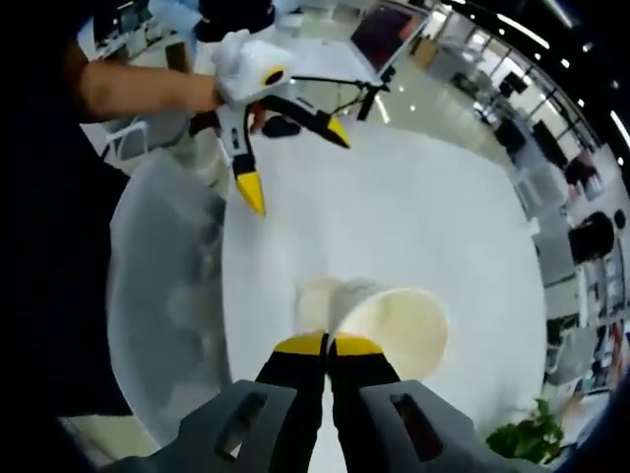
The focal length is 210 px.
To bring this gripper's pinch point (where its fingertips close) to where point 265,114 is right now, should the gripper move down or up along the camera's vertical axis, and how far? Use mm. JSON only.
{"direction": "up", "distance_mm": 226}

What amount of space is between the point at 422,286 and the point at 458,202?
30.4 cm

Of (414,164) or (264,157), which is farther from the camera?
(414,164)

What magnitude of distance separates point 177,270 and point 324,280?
10.04 inches

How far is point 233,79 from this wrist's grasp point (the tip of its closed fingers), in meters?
0.23

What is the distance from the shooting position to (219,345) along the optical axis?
32.0cm

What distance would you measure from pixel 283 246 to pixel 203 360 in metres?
0.27

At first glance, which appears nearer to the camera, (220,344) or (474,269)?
(220,344)

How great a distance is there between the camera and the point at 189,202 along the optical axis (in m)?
0.30

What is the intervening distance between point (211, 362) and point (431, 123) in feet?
10.40

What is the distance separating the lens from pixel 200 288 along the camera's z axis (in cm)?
32.5

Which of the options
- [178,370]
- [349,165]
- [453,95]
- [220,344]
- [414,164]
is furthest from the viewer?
[453,95]

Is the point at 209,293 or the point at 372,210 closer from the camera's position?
the point at 209,293

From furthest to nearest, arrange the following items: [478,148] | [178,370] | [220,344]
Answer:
[478,148] → [220,344] → [178,370]

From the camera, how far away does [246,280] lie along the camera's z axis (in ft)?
1.08

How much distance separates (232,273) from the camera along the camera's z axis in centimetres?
32.9

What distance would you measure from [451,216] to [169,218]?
0.63 meters

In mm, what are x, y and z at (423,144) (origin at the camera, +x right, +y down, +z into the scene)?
(320, -310, 580)

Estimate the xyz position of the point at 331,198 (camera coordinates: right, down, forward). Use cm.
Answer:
(1.1, -8.2, 42.1)

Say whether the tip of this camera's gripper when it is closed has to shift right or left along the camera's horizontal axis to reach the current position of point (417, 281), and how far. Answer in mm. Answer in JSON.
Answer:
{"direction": "right", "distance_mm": 180}

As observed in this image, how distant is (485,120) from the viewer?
121.11 inches

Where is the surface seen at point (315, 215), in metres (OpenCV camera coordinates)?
(-0.020, -0.045, 0.400)

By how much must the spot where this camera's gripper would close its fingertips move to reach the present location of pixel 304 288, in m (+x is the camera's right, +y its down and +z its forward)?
(-0.048, 0.029, 0.220)

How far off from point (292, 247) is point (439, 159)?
550mm

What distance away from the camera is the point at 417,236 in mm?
440

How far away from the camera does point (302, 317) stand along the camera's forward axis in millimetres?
329

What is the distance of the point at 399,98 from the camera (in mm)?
2332
